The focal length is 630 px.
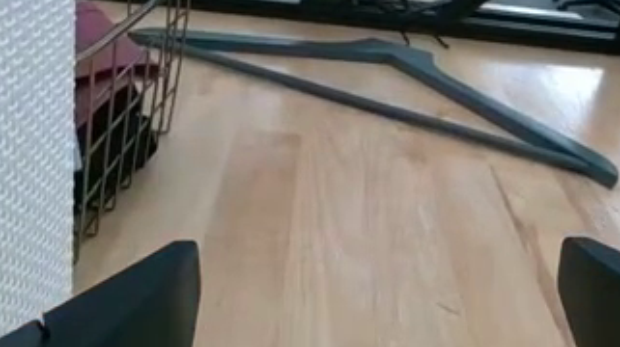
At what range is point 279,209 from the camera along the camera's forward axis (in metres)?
0.386

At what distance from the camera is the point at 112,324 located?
2.92 inches

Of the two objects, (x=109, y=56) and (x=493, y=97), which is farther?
(x=493, y=97)

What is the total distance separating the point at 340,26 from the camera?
717 mm

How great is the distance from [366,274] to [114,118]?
172 millimetres

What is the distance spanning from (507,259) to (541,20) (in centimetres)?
48.8

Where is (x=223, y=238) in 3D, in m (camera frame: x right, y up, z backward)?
(-0.049, -0.036, -0.358)

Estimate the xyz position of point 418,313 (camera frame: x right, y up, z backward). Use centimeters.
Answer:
(5.5, -7.1, -32.1)

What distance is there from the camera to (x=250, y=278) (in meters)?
0.330

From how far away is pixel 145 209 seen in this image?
37.2cm

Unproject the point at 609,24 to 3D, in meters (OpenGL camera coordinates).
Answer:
(0.367, 0.184, -0.752)

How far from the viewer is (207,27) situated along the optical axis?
666 millimetres

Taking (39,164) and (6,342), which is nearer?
(6,342)

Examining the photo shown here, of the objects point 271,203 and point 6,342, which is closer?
point 6,342

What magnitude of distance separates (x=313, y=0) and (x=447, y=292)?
0.472 meters

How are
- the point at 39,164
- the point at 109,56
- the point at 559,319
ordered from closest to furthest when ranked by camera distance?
the point at 39,164 → the point at 559,319 → the point at 109,56

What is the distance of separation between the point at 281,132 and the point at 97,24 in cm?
15.2

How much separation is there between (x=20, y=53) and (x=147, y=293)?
107 millimetres

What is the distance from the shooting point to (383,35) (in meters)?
0.705

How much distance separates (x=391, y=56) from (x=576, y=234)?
0.288 metres

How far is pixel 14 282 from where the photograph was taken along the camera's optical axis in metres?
0.190

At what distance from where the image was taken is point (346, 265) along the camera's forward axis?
349 millimetres

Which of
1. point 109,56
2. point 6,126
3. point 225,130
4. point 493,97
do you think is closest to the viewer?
point 6,126
